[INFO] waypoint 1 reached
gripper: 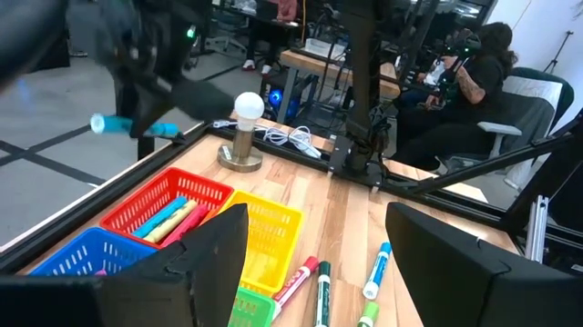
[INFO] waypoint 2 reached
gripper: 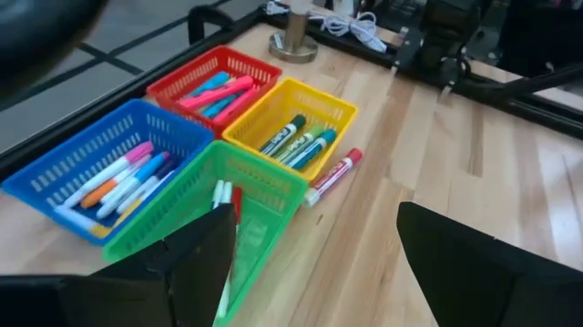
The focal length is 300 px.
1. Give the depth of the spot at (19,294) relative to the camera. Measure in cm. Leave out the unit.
3.5
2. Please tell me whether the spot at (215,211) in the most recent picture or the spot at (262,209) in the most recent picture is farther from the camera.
spot at (262,209) in the most recent picture
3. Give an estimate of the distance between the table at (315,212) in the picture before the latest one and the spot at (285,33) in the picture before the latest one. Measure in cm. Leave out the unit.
356.4
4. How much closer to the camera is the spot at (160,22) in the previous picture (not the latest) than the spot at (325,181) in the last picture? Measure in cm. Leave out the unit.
9.1
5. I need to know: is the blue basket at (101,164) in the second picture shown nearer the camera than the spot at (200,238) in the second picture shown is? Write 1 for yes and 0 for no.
0
